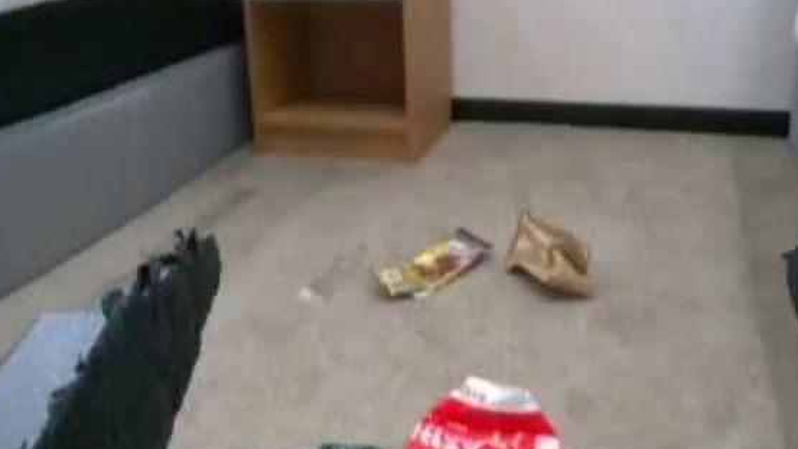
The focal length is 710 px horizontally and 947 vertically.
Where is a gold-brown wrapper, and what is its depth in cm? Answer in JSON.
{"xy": [547, 251], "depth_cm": 104.3}
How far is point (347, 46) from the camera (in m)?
1.84
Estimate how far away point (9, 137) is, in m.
1.08
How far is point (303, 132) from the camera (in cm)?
162.8
